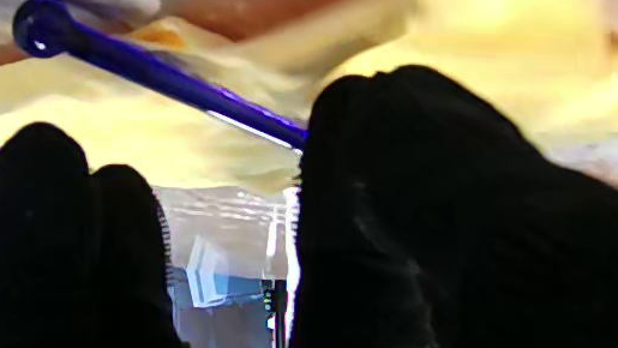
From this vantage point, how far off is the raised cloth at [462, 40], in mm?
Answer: About 126 mm
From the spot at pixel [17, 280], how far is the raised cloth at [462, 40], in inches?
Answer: About 3.4 in
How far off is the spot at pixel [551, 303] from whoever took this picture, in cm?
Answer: About 6.8 cm
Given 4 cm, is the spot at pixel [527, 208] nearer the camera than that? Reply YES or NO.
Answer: NO
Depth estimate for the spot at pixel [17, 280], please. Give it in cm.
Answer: About 9.3 cm
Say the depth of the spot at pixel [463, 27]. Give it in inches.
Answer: About 4.7 in
